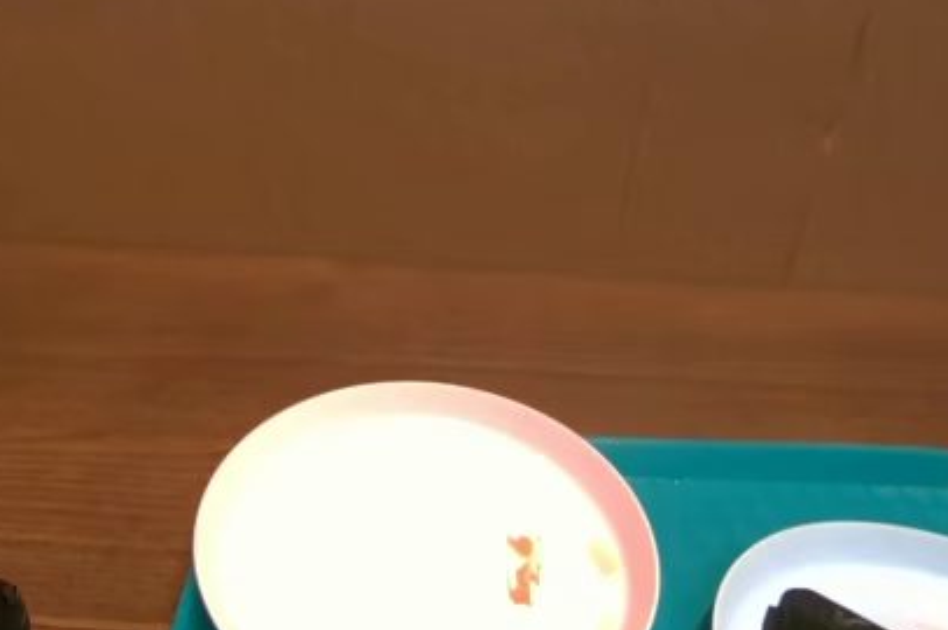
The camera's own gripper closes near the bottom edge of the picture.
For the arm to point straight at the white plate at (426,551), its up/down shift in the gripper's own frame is 14.8 cm down.
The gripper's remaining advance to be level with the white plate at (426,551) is 18.5 cm.
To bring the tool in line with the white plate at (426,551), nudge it right.
